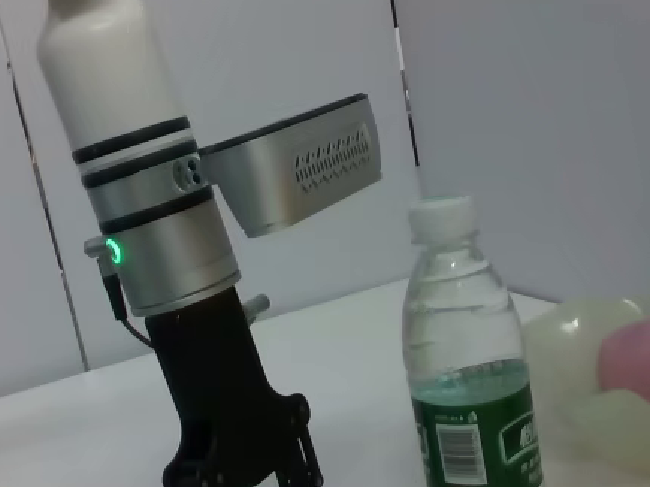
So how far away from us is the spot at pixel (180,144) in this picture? 42cm.
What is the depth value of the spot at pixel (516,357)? 44cm.
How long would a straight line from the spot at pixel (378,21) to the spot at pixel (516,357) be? 61cm.
